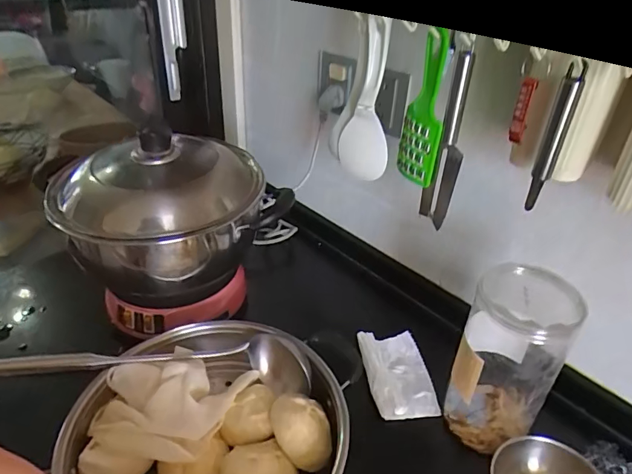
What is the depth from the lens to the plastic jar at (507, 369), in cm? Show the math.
Opposite edges: (547, 270), (463, 443)
Physical span across the line of sight ≈ 20.8 cm
Span in the image = √((547 − 463)² + (443 − 270)²) = 192 px
Focal length ≈ 450 px
Distance = focal length × physical span / span in the image = 450 × 20.8 / 192 = 48.8 cm
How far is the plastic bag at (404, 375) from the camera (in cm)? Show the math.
Opposite edges: (371, 332), (397, 420)
Physical span across the line of sight ≈ 12.1 cm
Span in the image = √((397 − 371)² + (420 − 332)²) = 92 px
Distance = focal length × physical span / span in the image = 450 × 12.1 / 92 = 59.2 cm
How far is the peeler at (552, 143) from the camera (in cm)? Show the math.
Opposite edges: (582, 59), (527, 211)
Physical span across the line of sight ≈ 14.5 cm
Span in the image = √((582 − 527)² + (211 − 59)²) = 162 px
Distance = focal length × physical span / span in the image = 450 × 14.5 / 162 = 40.3 cm
